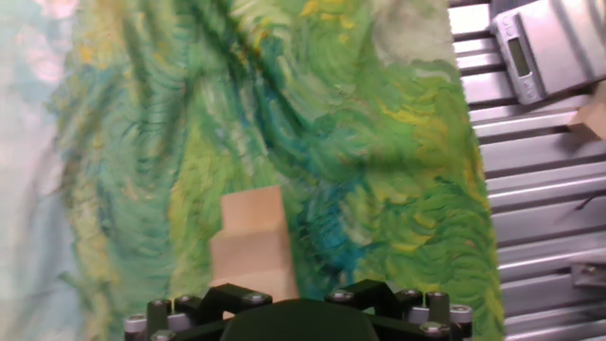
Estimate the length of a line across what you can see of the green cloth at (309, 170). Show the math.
Real size ≈ 45.0 cm
Edges: (65, 170), (482, 170)
Apparent size = 482 - 65 = 417 px
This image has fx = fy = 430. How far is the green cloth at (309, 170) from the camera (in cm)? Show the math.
Distance = focal length · real size / apparent size = 430 · 45.0 / 417 = 46.4 cm
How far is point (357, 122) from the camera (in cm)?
47.3
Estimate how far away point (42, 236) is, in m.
0.448
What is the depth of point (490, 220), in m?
0.480
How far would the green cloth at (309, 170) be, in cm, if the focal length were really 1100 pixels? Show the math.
Distance = focal length · real size / apparent size = 1100 · 45.0 / 417 = 118.7 cm
